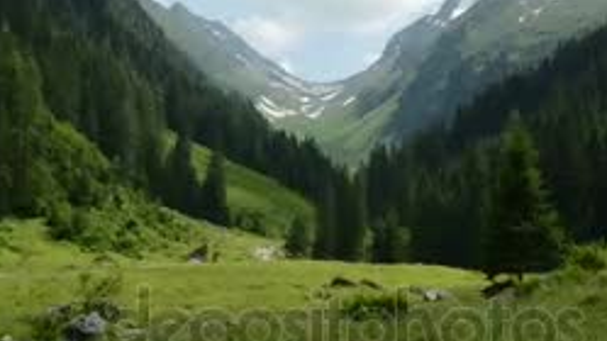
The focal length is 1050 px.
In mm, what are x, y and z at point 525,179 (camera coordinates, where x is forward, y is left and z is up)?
(76118, -16180, -629)

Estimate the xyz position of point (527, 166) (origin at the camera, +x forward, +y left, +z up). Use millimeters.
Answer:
(77045, -16558, 262)

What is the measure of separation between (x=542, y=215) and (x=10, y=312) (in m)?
38.3

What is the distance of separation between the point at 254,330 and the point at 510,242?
1411 inches

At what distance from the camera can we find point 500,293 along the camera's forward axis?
56226 millimetres

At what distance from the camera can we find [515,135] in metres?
77.4

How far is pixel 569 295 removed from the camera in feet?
147

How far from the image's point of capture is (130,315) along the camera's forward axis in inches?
2311

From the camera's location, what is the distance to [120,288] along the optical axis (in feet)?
226

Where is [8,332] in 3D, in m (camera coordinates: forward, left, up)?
(53.67, 14.84, -8.18)

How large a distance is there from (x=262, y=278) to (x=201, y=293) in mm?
9751

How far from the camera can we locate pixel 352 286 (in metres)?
76.3

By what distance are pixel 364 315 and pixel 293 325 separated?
23.1 feet

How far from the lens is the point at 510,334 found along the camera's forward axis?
36.7 m

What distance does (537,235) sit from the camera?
74.7 m

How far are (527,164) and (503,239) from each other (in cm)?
613

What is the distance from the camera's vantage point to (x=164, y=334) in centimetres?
4510
